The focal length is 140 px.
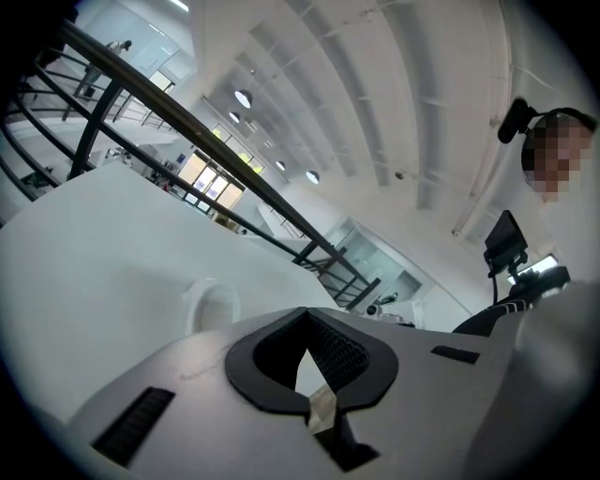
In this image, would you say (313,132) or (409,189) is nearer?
(409,189)

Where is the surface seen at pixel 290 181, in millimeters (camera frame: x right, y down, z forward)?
(-699, -3047, 7132)

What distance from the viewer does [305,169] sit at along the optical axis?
6851 mm

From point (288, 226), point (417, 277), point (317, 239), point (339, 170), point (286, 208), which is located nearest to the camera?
point (286, 208)

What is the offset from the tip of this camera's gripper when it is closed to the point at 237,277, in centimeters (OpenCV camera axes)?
(-20.8, 6.3, 29.1)

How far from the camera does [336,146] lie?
4321 mm

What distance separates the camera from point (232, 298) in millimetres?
318

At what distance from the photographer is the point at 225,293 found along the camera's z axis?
311 mm

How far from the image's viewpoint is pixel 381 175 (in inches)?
159.56

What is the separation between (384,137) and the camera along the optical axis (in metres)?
2.80

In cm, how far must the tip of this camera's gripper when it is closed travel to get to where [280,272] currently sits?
60.1

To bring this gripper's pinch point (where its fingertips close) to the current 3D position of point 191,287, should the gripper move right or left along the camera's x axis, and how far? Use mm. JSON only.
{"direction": "left", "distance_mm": 242}

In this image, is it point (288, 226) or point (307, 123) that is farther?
point (288, 226)

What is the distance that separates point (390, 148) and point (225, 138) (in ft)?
22.55

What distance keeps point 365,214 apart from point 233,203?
608.7cm

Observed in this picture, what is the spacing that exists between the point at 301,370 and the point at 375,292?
5682 mm

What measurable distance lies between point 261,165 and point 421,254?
7769 mm

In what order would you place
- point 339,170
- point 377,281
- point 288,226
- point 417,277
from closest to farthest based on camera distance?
1. point 377,281
2. point 417,277
3. point 339,170
4. point 288,226

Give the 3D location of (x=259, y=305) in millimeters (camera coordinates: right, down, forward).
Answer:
(-127, 190, 375)

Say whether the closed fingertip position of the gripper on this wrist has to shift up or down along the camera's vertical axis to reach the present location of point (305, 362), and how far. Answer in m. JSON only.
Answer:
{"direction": "down", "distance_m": 0.272}

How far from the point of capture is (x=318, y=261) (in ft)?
13.54

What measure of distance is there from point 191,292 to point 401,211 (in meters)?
4.93

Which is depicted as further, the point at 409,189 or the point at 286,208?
the point at 409,189

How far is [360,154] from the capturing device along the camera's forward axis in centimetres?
396.1

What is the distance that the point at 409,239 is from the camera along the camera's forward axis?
3.45m

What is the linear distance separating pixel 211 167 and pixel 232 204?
2143 millimetres

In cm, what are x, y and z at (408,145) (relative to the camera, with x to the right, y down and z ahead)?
(236.9, -211.5, 241.8)
